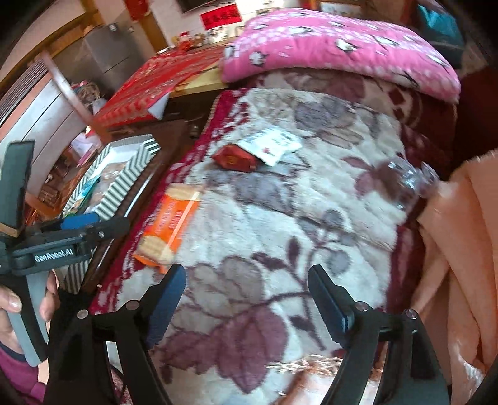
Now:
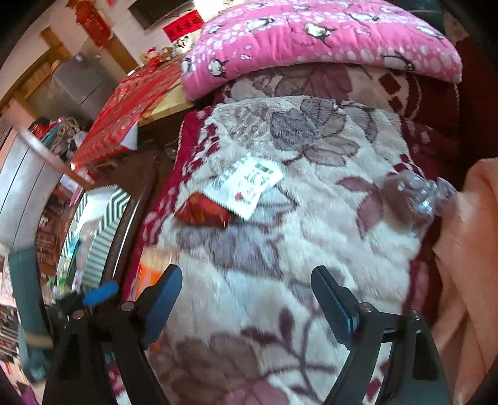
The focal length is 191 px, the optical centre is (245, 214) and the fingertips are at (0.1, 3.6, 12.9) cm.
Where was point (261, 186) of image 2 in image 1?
[285, 147]
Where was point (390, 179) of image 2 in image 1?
[385, 162]
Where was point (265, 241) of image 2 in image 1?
[283, 185]
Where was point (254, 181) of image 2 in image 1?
[279, 142]
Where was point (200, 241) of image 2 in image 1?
[226, 181]
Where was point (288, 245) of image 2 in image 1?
[301, 189]
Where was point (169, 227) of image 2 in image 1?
[197, 170]
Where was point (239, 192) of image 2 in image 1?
[267, 148]
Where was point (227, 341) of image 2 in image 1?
[237, 265]
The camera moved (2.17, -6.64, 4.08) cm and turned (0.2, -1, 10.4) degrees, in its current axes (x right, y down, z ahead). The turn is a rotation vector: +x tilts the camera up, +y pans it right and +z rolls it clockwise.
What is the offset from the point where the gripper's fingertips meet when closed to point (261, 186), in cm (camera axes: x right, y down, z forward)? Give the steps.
In image 1: (285, 147)
Lens distortion: too large to triangulate
Depth ≈ 19.4 cm
Right of the camera = (x − centre x) × depth ÷ focal length = (261 − 245) × 19.4 ÷ 191 = 1.6 cm
Down from the camera = (y − centre y) × depth ÷ focal length = (186 − 214) × 19.4 ÷ 191 = -2.8 cm
Offset = (right, down, depth) − fingertips = (1.6, -2.8, 19.4) − (0.1, 3.6, 12.9) = (1.5, -6.4, 6.5) cm
Would the fingertips close on that exact spot? no
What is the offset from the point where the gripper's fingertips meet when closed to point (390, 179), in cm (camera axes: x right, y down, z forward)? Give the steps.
In image 1: (385, 162)
Lens distortion: too large to triangulate
Depth ≈ 15.6 cm
Right of the camera ≈ 15.2 cm
Down from the camera ≈ -3.7 cm
Offset = (right, down, depth) − fingertips = (15.2, -3.7, 15.6) − (0.1, 3.6, 12.9) = (15.1, -7.3, 2.7) cm
Would the fingertips close on that exact spot? no
